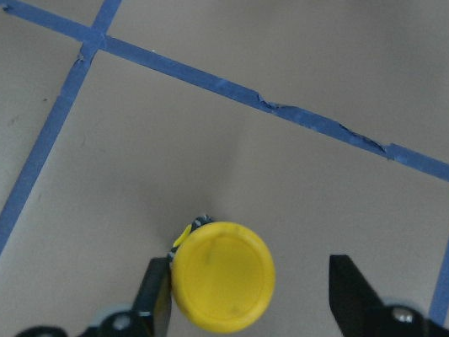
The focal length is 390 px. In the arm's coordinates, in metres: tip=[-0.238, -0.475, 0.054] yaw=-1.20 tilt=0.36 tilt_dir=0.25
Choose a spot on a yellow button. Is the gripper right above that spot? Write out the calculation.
Yellow button: at (222, 269)
Where the gripper would land: (248, 275)
Error right in the image ≈ -0.011 m
Error up in the image ≈ 0.004 m
Image right, in the arm's axes = (cos(yaw), sin(yaw)) = (cos(-1.20), sin(-1.20)) = (0.362, -0.932)
Image up, in the arm's axes = (-sin(yaw), cos(yaw)) = (0.932, 0.362)
Move = error right * image right + error up * image up = -0.011 * (0.362, -0.932) + 0.004 * (0.932, 0.362) = (0.000, 0.012) m
New position = tip + move = (-0.238, -0.475) + (0.000, 0.012) = (-0.238, -0.463) m
Distance to move = sqrt(0.000^2 + 0.012^2) = 0.012 m
Lined up (within 0.02 m)? 0.012 < 0.02, so yes
